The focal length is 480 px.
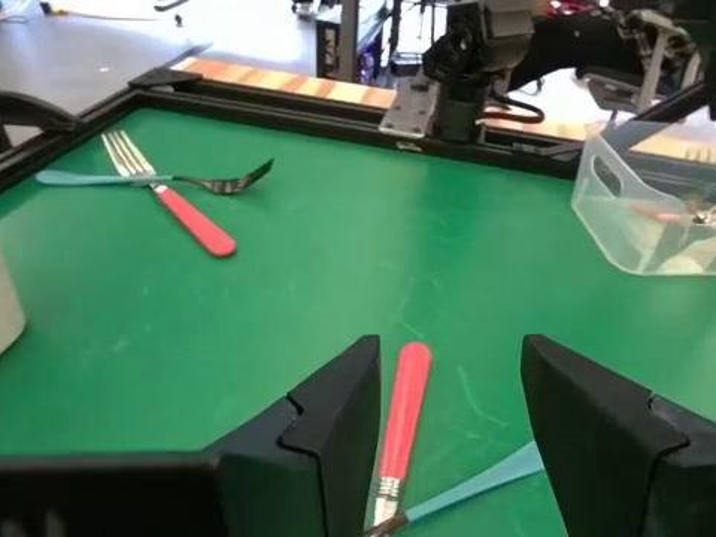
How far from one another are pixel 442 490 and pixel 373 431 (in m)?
0.173

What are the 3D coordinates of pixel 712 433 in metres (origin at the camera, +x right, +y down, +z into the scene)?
(0.046, 0.022, 0.058)

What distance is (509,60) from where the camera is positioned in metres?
0.458

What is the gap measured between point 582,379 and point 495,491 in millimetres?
191

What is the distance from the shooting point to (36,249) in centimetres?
37.7

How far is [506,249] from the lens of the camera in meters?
0.399

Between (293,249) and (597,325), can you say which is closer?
(597,325)

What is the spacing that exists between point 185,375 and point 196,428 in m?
0.039

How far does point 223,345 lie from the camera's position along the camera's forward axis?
0.311 metres

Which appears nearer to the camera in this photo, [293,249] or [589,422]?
[589,422]

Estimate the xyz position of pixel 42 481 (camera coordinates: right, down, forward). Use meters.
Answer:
(-0.023, 0.016, 0.038)

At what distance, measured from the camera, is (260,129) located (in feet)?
1.815

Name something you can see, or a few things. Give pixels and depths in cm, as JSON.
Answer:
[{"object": "red fork", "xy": [400, 422], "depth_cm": 26.1}]

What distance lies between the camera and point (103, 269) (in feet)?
1.191

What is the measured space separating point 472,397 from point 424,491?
6.7 cm

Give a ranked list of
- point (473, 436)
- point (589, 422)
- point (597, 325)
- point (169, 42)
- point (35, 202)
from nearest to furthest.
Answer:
point (589, 422) → point (473, 436) → point (597, 325) → point (35, 202) → point (169, 42)

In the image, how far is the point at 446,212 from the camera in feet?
1.438

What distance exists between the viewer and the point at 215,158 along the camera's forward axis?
1.626ft
